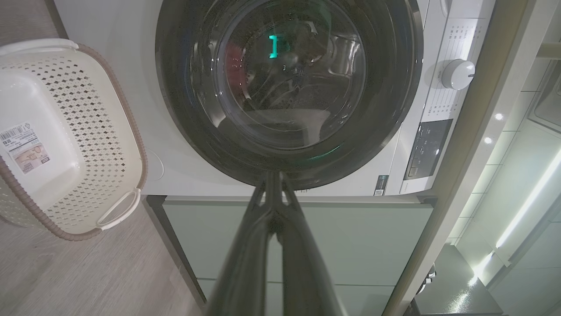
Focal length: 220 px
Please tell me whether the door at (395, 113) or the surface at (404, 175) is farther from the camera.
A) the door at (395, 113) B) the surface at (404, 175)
B
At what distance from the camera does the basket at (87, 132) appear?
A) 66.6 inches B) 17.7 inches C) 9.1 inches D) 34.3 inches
B
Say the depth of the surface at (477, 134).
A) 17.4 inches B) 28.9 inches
A
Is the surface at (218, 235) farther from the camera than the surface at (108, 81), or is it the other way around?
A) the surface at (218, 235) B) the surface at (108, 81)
A
